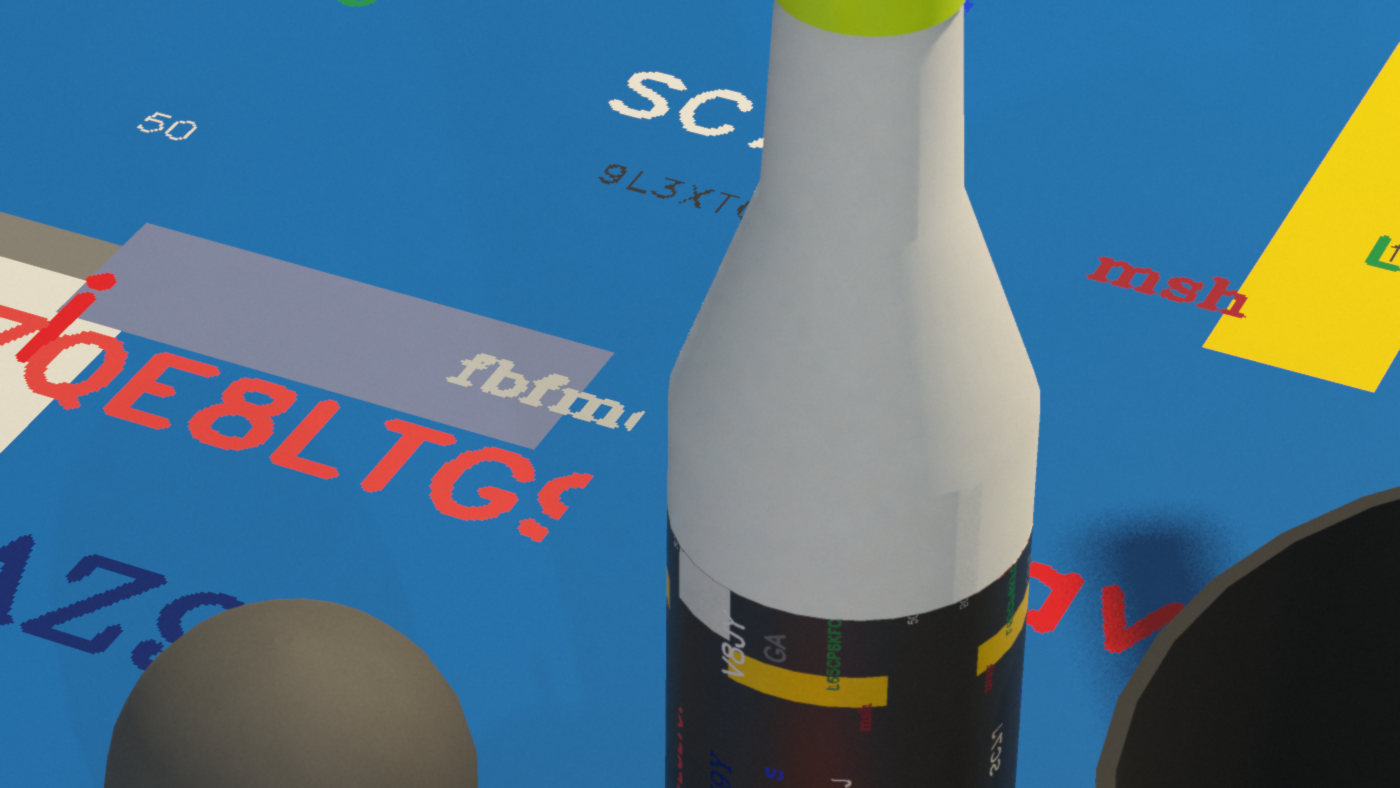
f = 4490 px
distance point column 116, row 97 to point column 99, row 226 (cm): 5.4
point column 1240, row 383 compared to point column 912, row 569, nearer: point column 912, row 569
point column 829, row 326 range from camera (cm): 69.2
which farther point column 1329, row 675 vs point column 99, row 226: point column 99, row 226
